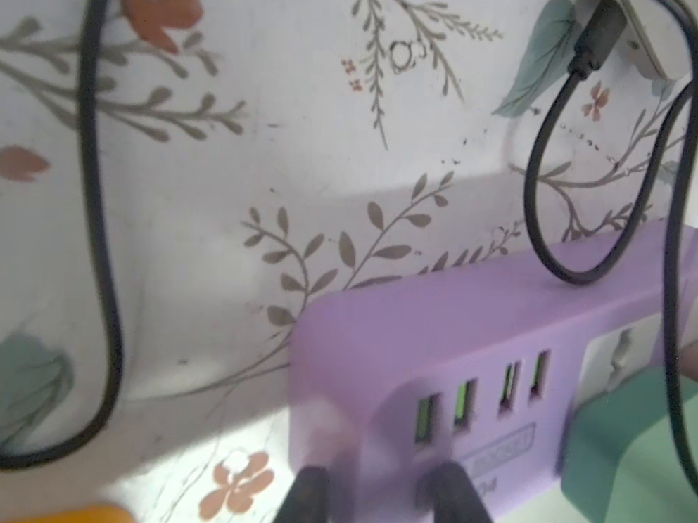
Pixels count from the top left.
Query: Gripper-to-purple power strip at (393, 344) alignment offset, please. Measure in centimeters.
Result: Roughly 0.0 centimetres left and 2.8 centimetres up.
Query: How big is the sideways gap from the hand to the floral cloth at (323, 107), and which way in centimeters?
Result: Looks like 1.3 centimetres left.
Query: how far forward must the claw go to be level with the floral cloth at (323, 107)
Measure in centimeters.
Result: The floral cloth at (323, 107) is 2.7 centimetres ahead.
